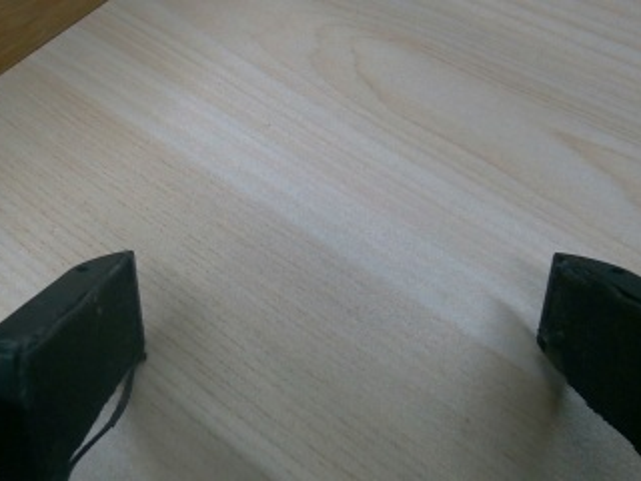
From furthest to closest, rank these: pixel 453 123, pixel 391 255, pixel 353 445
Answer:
pixel 453 123
pixel 391 255
pixel 353 445

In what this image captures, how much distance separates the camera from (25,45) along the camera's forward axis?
142mm

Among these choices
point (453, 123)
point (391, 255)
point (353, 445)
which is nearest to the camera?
point (353, 445)

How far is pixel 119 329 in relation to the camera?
0.07 meters

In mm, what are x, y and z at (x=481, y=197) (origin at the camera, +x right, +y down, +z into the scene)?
(44, -12, 121)

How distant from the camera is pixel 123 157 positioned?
0.12 meters

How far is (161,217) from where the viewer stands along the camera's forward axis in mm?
116

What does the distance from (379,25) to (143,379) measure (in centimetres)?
13.5

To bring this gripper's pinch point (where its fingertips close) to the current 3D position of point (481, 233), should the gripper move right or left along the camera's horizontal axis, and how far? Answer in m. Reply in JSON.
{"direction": "right", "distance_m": 0.039}

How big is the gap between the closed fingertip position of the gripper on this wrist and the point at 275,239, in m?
0.02

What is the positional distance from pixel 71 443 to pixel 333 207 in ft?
0.26

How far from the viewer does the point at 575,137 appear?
131 mm

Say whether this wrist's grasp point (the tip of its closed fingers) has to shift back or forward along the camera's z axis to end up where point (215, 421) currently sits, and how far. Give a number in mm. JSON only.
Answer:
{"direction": "back", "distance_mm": 19}

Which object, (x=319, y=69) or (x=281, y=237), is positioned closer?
(x=281, y=237)

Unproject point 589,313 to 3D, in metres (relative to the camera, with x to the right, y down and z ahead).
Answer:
(0.046, 0.013, 0.076)

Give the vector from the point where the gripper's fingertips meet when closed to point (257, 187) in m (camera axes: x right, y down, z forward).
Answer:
(-0.021, -0.021, 0.008)

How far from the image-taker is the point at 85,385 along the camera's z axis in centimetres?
6.2

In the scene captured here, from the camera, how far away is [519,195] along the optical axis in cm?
12.2

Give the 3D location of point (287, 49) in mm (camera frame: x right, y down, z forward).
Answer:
(-11, -65, 146)

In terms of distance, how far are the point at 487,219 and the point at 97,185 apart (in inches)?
4.26

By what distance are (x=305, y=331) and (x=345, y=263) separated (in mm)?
20

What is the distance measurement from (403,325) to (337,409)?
2.5 cm

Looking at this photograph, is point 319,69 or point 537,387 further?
point 319,69

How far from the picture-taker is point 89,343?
63 millimetres

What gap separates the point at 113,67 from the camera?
142 millimetres

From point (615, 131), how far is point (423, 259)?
7.4cm

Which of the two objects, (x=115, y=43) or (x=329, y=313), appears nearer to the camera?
(x=329, y=313)
